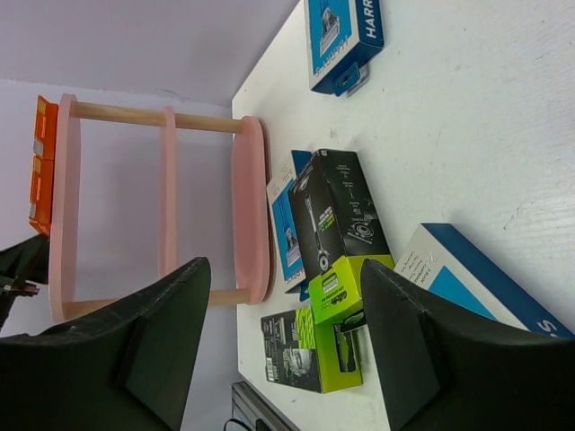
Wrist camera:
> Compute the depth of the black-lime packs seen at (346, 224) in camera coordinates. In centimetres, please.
37
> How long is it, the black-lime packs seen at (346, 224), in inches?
7
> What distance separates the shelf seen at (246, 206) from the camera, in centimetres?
74
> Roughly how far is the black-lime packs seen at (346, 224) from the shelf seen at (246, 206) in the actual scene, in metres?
0.40
